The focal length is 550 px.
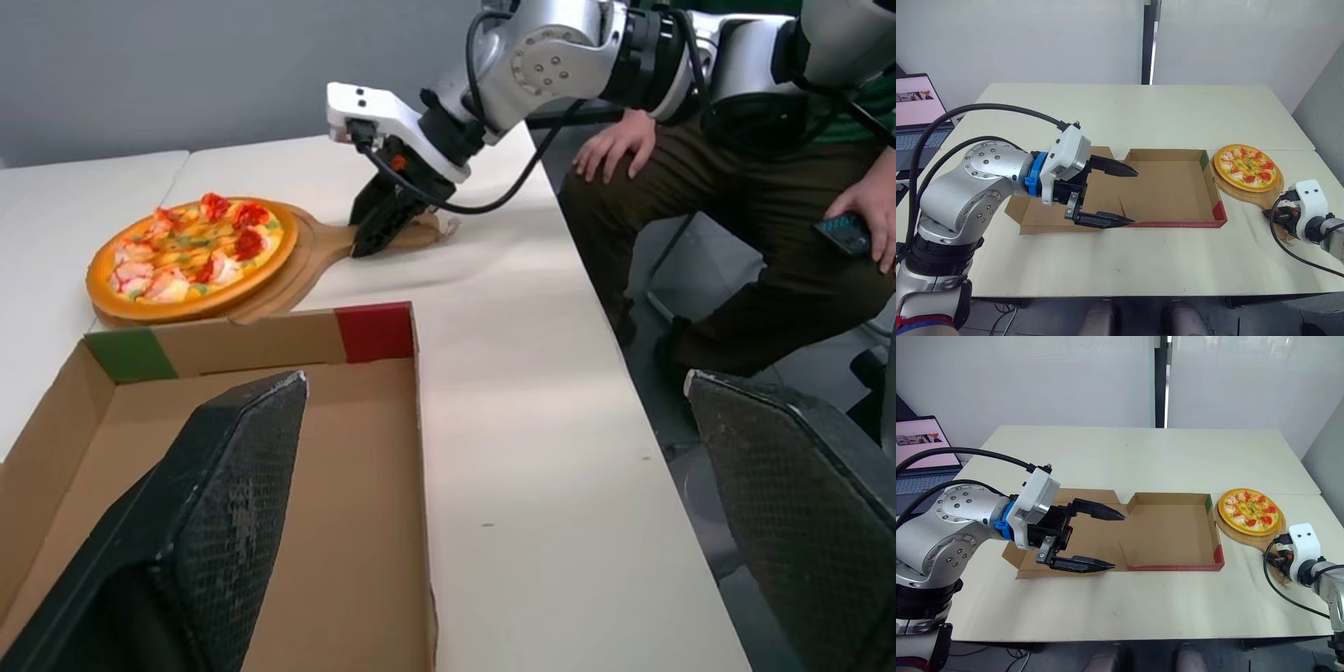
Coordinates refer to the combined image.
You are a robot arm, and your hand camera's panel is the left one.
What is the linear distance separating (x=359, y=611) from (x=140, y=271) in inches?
11.58

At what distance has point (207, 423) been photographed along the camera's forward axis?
0.239ft

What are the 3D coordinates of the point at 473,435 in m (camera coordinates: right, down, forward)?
(0.014, 0.056, 0.323)

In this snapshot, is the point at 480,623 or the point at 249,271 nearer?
the point at 480,623

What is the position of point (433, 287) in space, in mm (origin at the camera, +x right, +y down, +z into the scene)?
(-12, -40, 421)

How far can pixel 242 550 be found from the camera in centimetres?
7.0

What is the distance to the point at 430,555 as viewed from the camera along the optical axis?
272 millimetres

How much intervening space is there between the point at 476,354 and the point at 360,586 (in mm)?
163

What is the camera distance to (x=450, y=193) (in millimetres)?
419

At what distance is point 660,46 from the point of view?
0.328m

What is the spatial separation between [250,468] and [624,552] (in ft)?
0.801

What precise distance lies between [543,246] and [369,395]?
19.5cm

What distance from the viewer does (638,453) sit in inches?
12.24

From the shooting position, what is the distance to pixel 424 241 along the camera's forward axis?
0.454 metres

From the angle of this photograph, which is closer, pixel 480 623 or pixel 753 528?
pixel 753 528

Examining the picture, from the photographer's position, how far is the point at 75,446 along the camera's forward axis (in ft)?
1.057

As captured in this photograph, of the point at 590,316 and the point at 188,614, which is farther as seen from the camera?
the point at 590,316
